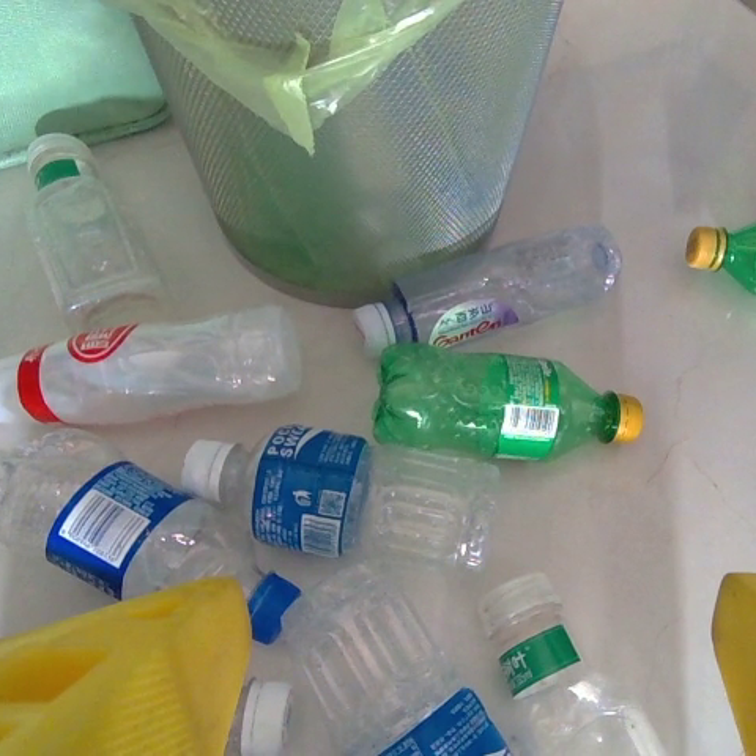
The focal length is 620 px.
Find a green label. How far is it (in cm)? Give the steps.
Location: (548, 652)
Endpoints: (505, 676), (570, 641)
Size in the image = sqrt((570 - 505)^2 + (676 - 641)^2) = 74 px
True size: about 3.5 cm
Distance = focal length * true size / size in the image = 620 * 3.5 / 74 = 29.3 cm
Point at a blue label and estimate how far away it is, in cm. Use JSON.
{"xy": [96, 534], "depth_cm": 27.9}
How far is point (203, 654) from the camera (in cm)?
8.1
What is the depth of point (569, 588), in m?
0.346
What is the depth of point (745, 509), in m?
0.382
